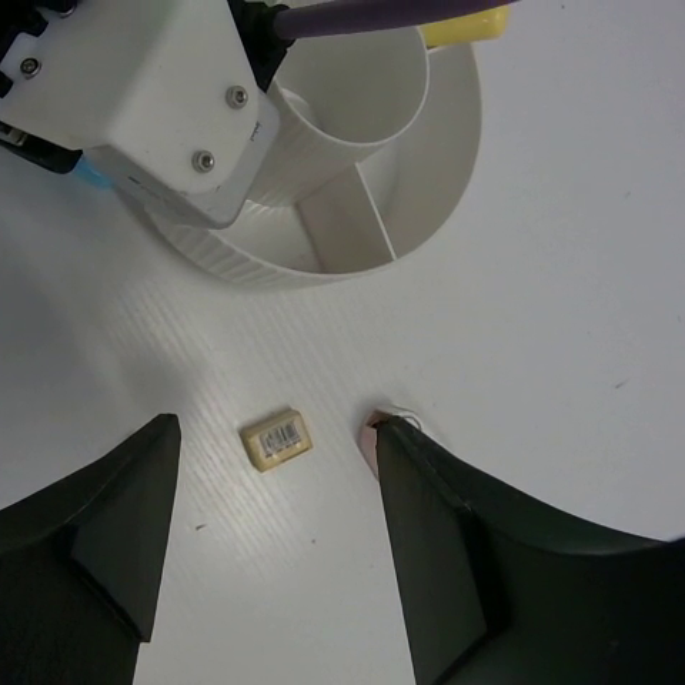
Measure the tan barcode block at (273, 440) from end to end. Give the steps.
Actual size ≈ 3.3 cm
Endpoints: (247, 453), (304, 426)
Size in the image = √((304 − 247)² + (453 − 426)²) = 63 px
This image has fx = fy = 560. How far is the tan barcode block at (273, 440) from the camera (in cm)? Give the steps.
Depth = focal length × actual size / size in the image = 560 × 3.3 / 63 = 29.3 cm
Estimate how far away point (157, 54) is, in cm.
11.7
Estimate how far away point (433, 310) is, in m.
0.340
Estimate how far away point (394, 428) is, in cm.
13.3
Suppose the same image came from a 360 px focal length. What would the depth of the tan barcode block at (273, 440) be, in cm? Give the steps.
Depth = focal length × actual size / size in the image = 360 × 3.3 / 63 = 18.9 cm
